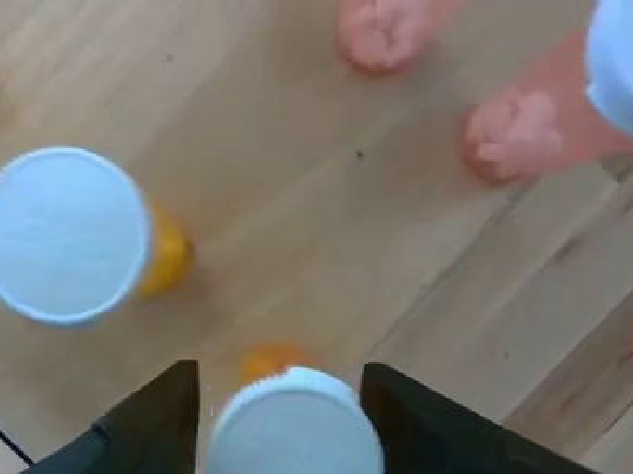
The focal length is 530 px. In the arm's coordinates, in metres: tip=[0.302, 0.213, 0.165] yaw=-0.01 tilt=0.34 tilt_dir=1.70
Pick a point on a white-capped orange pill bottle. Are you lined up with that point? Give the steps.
White-capped orange pill bottle: pixel (296, 460)
Spot straight below the gripper: (290, 388)
Error right in the image ≈ 0.000 m
Error up in the image ≈ -0.005 m
Image right, in the arm's axes = (cos(yaw), sin(yaw)) = (cos(-0.01), sin(-0.01)) = (1.000, -0.010)
Image up, in the arm's axes = (-sin(yaw), cos(yaw)) = (0.010, 1.000)
Move = error right * image right + error up * image up = 0.000 * (1.000, -0.010) + (-0.005) * (0.010, 1.000) = (0.000, -0.005) m
Goal = tip + move = (0.302, 0.213) + (0.000, -0.005) = (0.302, 0.208) m
Distance to move = sqrt(0.000^2 + (-0.005)^2) = 0.005 m
Lined up (within 0.02 m)? 0.005 < 0.02, so yes
